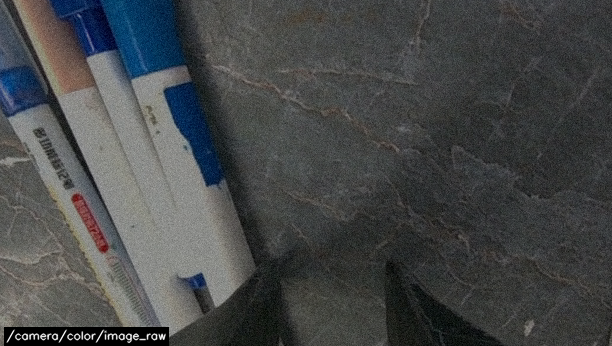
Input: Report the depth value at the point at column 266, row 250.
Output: 15.5 centimetres.
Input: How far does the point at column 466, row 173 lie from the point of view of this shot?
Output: 13.8 centimetres.
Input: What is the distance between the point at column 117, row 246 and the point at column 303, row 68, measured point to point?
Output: 7.8 centimetres.
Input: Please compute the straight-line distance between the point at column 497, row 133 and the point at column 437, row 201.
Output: 2.5 centimetres.
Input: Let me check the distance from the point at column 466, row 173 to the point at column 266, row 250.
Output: 6.3 centimetres.
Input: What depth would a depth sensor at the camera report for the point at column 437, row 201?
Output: 14.1 centimetres.
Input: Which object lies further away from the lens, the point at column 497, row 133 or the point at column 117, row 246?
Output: The point at column 117, row 246.
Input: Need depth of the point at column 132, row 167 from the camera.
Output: 14.7 centimetres.
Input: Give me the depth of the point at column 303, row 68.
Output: 13.9 centimetres.
